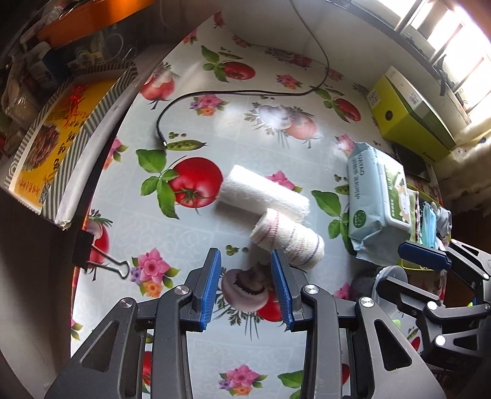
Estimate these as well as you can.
If this photo were rotated 90 degrees clockwise, would the shallow yellow-green box at (387, 101) end up nearer the top or bottom?

bottom

Measuring x from the photo's centre, increasing to the left, is the shallow yellow-green box at (387, 101)'s horizontal error positive or negative?

negative

